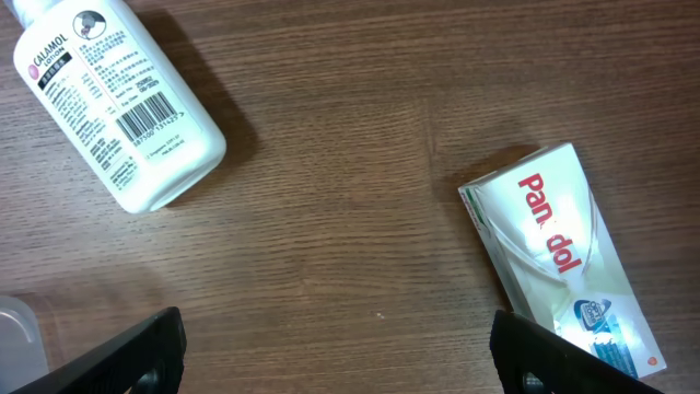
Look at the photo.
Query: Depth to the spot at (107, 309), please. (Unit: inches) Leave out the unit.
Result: 7.8
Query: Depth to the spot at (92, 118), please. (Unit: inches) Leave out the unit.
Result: 6.1
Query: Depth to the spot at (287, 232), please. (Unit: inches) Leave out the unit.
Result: 7.7
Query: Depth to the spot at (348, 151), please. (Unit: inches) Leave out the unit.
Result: 7.5
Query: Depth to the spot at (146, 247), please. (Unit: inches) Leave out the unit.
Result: 7.7
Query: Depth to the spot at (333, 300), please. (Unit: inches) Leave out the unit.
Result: 7.7
